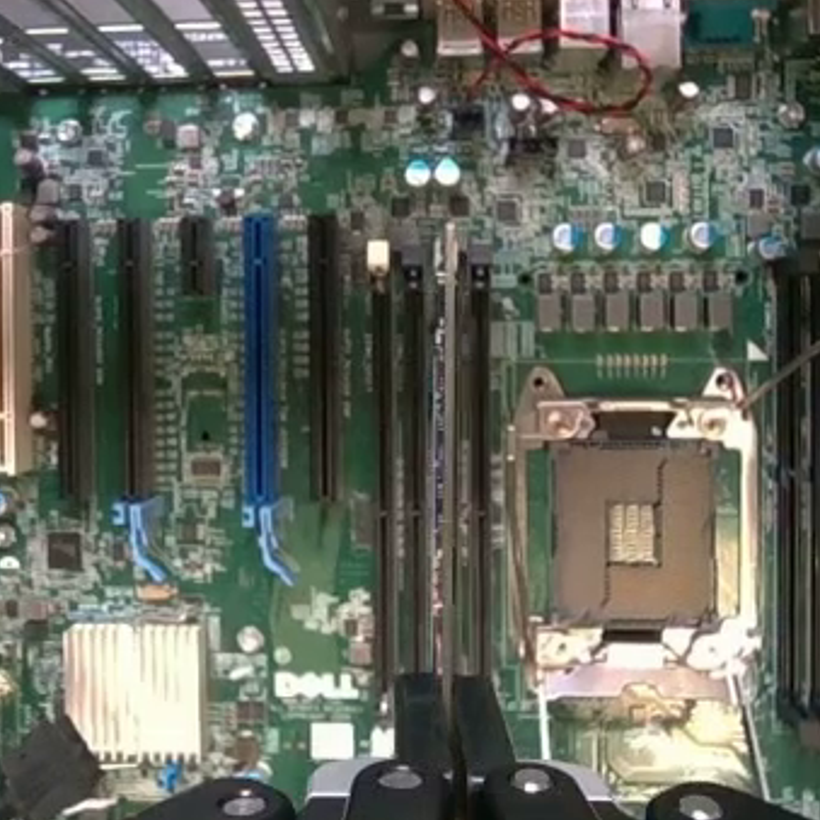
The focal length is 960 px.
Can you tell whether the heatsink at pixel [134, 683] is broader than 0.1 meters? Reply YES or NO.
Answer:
NO
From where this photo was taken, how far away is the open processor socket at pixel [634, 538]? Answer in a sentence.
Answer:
In camera coordinates, the open processor socket at pixel [634, 538] has a depth of 0.298 meters.
